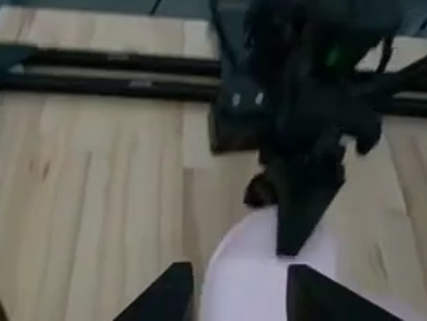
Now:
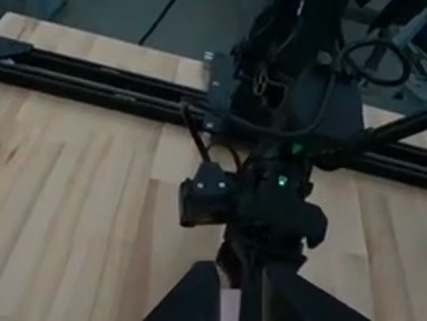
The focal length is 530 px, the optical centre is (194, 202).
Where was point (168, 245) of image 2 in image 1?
[214, 235]
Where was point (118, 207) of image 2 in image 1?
[159, 206]
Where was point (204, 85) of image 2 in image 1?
[215, 50]
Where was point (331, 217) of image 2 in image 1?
[365, 172]
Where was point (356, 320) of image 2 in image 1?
on the gripper
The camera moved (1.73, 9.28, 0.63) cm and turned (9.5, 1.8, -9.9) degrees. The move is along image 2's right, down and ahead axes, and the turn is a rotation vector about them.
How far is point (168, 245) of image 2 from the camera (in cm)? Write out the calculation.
In image 1: (214, 235)
Lens distortion: small
Corrected for the turn = (214, 235) rotated by (-9.5, -1.8, 9.9) degrees = (184, 326)
Disparity in y = 326 - 245 = 81 px
Pixels from centre = 326 - 202 = 124 px
Depth = (focal length * move down - pixels from centre * move ahead) / disparity = (530 * 9.28 - 124 * 0.63) / 81 = (4918.4 - 78.12) / 81 = 4840.28 / 81 = 59.8 cm
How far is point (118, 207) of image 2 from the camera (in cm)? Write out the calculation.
In image 1: (159, 206)
Lens distortion: small
Corrected for the turn = (159, 206) rotated by (-9.5, -1.8, 9.9) degrees = (134, 287)
Disparity in y = 287 - 207 = 80 px
Pixels from centre = 287 - 202 = 85 px
Depth = (focal length * move down - pixels from centre * move ahead) / disparity = (530 * 9.28 - 85 * 0.63) / 80 = (4918.4 - 53.55) / 80 = 4864.85 / 80 = 60.8 cm
